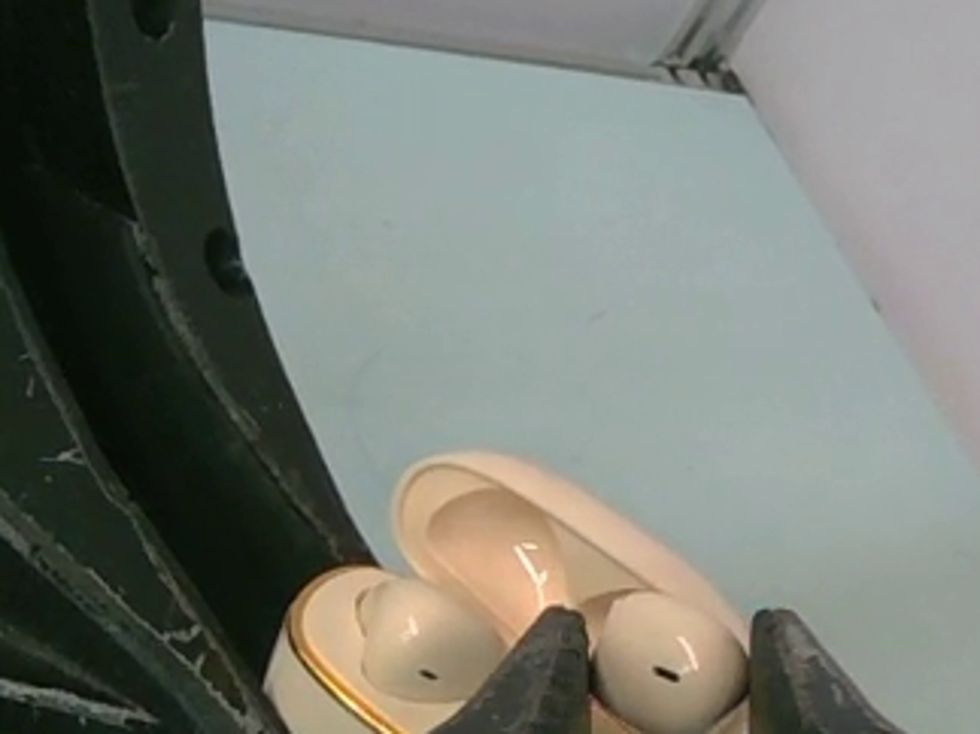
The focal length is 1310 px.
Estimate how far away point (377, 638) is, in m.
0.15
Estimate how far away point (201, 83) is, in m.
0.17
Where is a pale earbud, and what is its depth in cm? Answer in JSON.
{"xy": [432, 644], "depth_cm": 15.2}
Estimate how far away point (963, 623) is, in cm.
72.2
